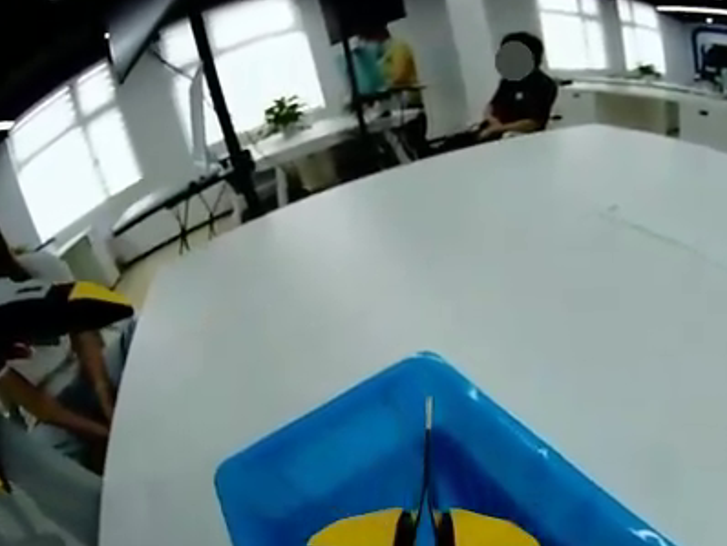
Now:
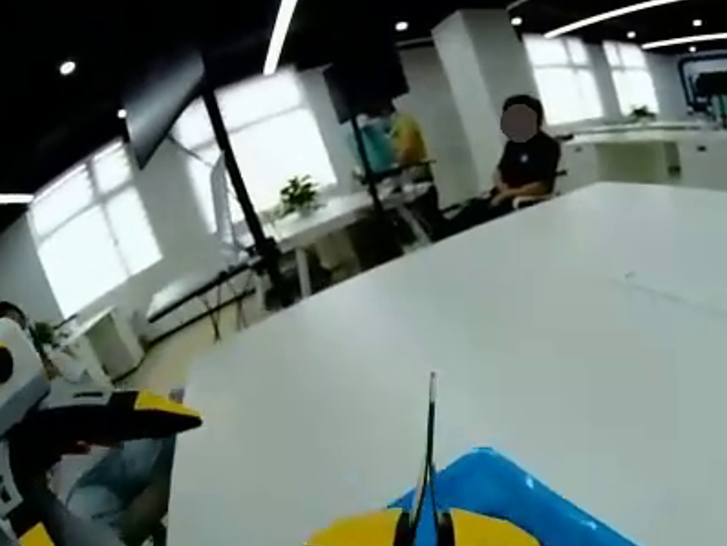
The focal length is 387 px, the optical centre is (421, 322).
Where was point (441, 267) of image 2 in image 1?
[421, 185]
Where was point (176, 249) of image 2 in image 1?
[155, 168]
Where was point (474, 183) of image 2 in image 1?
[464, 116]
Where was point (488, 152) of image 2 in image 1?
[482, 88]
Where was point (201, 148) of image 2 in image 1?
[188, 66]
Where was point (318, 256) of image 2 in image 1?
[300, 178]
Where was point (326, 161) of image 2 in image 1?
[315, 85]
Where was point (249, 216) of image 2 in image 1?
[225, 128]
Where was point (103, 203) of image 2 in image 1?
[84, 125]
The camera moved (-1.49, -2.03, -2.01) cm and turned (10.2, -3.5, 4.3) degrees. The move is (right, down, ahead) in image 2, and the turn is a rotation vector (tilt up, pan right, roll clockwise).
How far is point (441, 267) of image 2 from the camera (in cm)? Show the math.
Same point in image 1: (421, 185)
Lens distortion: small
Corrected for the turn = (421, 185) rotated by (-10.2, 3.5, -4.3) degrees = (437, 258)
Parallax in y = 258 - 267 = -9 px, too small to triangulate
Depth ~ 67.5 cm
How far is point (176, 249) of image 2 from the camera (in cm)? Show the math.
Same point in image 1: (155, 168)
Lens distortion: too large to triangulate
Depth ~ 337.8 cm
